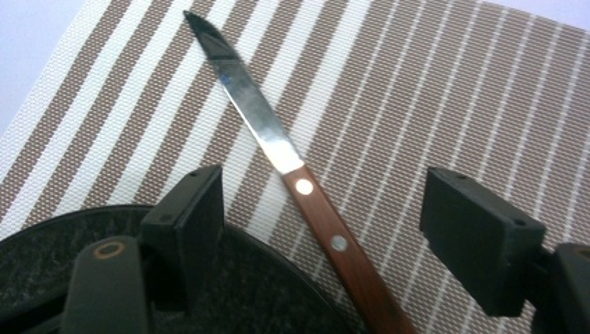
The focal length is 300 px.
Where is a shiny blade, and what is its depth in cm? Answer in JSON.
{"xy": [255, 109], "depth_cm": 14.7}
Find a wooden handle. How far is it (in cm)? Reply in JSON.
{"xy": [380, 309], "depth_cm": 11.9}
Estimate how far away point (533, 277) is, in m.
0.066
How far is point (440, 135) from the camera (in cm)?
13.9
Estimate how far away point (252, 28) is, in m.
0.158
